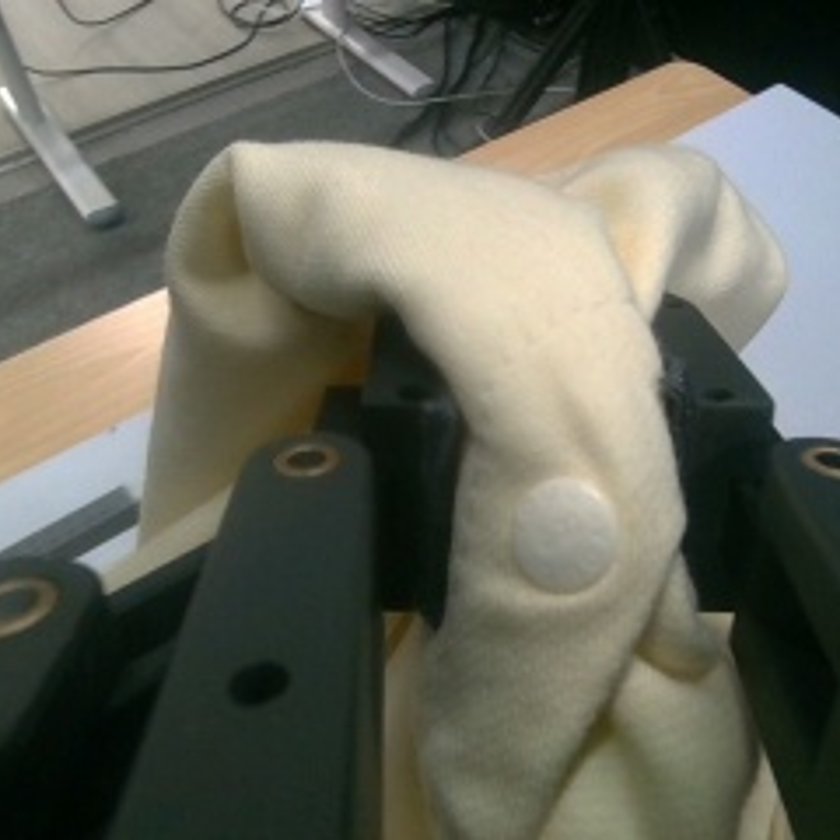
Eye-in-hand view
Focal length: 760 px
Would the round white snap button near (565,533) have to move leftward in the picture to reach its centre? yes
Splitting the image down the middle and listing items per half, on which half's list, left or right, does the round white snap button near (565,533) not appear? left
